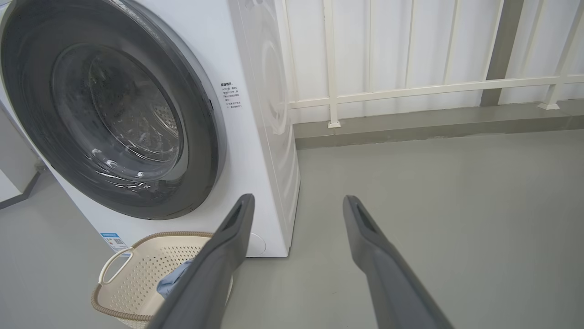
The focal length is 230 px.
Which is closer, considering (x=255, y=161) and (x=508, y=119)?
(x=255, y=161)

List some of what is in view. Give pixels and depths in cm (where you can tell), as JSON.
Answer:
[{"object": "clothes", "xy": [171, 281]}, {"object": "white washing machine", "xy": [256, 136], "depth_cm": 44.1}, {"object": "cream basket", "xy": [136, 270], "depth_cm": 58.2}, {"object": "white railing", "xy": [409, 91], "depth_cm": 110.9}]

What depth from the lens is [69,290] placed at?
64.8cm

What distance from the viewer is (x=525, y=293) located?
442mm

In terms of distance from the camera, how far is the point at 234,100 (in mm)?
411

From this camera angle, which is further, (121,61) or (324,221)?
(324,221)

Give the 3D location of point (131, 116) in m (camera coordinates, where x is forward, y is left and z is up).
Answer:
(0.526, 0.374, 0.111)

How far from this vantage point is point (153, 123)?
20.46 inches

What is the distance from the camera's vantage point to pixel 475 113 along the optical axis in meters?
1.11

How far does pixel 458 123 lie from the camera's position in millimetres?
1054

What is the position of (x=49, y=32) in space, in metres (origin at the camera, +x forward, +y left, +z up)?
(0.372, 0.423, 0.231)

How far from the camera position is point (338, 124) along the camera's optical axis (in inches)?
48.72

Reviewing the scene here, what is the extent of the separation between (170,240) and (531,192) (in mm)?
1105

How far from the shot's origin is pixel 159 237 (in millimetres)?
613

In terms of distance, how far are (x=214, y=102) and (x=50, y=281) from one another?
33.69 inches

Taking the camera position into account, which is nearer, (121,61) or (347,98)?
(121,61)

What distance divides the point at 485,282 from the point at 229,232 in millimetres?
647

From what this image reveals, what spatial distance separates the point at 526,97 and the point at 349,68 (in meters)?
0.89
